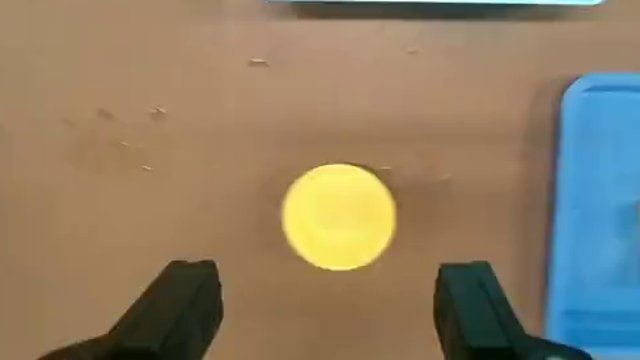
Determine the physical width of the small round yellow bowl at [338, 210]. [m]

About 0.122m across.

